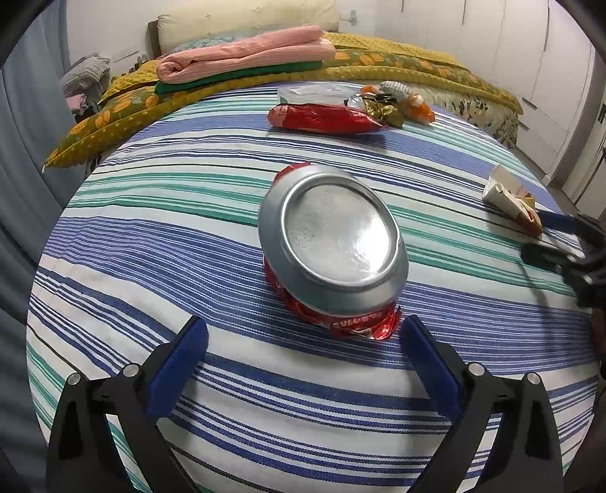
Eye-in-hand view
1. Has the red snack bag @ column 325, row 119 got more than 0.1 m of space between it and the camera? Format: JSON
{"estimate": true}
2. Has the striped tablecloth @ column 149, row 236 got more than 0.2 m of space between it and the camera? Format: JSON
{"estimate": false}
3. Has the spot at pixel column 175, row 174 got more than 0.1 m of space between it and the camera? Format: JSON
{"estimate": true}
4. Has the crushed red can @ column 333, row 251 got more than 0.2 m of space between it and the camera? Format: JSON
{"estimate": false}
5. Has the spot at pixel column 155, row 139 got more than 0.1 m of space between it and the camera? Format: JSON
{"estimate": true}
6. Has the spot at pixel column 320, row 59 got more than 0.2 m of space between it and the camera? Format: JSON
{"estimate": true}
